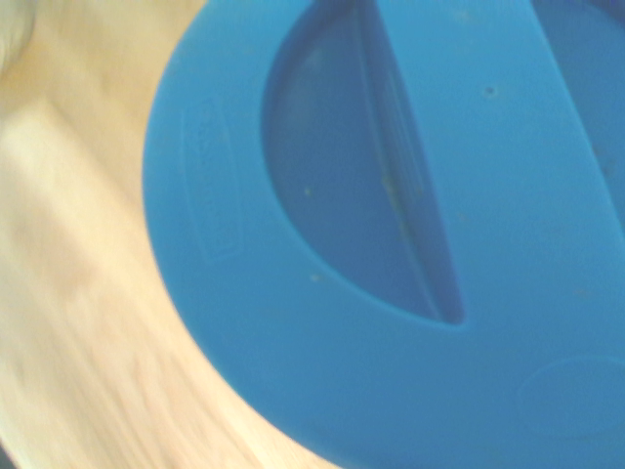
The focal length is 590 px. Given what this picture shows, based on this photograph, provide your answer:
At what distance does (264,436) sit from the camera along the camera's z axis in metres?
0.500

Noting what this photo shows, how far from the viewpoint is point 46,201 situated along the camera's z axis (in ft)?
1.935

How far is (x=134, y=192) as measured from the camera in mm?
588

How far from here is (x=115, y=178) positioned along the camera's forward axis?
1.951 feet

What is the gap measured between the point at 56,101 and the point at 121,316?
0.253 metres

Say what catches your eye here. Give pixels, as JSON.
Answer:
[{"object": "blue lid", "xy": [391, 244]}]

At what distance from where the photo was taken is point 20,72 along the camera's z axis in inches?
25.58

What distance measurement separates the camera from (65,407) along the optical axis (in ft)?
1.691

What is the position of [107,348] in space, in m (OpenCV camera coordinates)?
(-0.184, 0.106, 0.533)

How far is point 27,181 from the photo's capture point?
600mm

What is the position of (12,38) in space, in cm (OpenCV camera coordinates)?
(-32.3, -20.5, 64.2)

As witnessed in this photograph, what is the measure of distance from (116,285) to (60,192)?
0.389 feet

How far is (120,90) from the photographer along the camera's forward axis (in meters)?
0.632

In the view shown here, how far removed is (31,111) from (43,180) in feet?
0.283

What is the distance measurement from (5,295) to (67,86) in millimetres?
231
